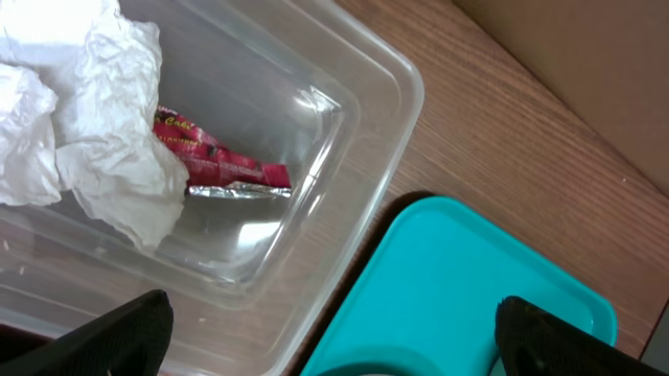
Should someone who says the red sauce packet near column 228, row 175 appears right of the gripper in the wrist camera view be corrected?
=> Yes
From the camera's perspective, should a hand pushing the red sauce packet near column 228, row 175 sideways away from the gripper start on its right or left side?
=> Right
